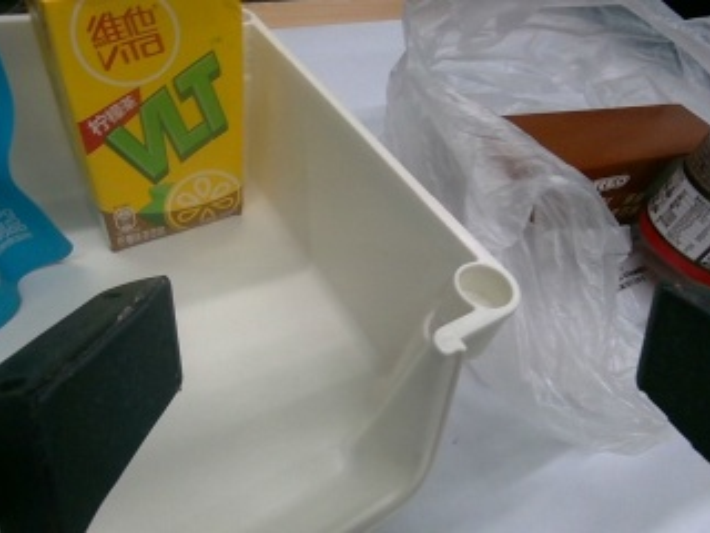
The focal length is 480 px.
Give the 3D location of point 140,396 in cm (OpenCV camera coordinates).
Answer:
(-3.4, 2.1, 7.8)

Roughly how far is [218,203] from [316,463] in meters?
0.125

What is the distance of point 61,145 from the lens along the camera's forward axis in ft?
0.702

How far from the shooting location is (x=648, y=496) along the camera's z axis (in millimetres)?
187

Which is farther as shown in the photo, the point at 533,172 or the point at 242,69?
the point at 242,69

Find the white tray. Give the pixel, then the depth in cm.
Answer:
(480, 300), 13.2 cm

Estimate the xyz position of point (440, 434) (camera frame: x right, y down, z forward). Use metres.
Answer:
(0.024, 0.048, 0.137)

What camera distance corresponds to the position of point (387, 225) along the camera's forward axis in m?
0.172

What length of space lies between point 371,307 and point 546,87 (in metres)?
0.240

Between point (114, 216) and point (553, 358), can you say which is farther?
point (114, 216)

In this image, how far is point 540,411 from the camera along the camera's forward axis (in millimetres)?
153

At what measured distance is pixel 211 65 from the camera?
0.594 ft

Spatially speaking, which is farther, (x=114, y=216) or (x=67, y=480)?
(x=114, y=216)

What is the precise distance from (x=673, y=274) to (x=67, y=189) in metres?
0.306

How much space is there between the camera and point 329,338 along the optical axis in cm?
20.6

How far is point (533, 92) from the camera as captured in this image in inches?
13.38

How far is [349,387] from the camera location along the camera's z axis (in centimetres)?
19.4

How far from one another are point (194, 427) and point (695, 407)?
153 millimetres
